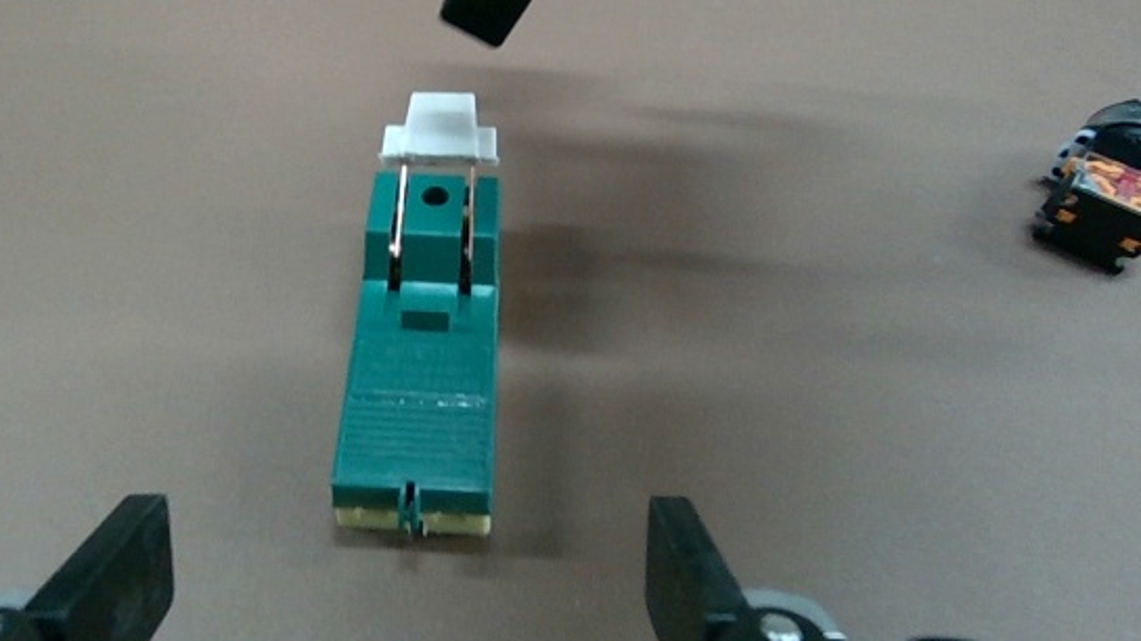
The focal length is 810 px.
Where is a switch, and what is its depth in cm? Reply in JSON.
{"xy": [423, 365], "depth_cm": 23.8}
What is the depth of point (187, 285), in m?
0.292
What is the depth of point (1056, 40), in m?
0.412
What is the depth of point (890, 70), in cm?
39.2
